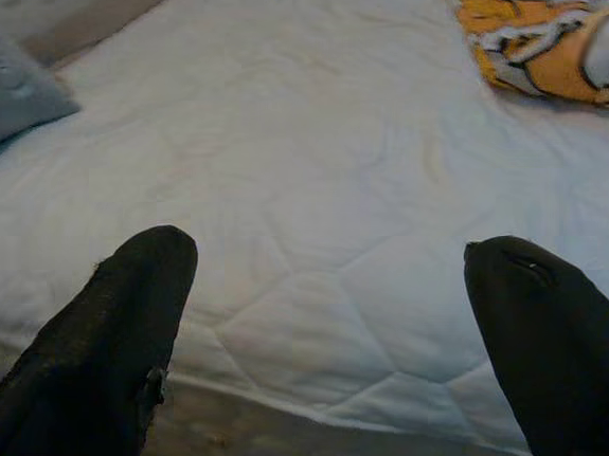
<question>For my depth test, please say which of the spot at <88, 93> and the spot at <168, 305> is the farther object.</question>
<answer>the spot at <88, 93></answer>
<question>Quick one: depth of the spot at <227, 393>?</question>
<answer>383 mm</answer>
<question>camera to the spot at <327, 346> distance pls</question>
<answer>345 mm</answer>
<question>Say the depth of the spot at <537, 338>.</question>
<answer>73 mm</answer>
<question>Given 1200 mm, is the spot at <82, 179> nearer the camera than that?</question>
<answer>yes</answer>
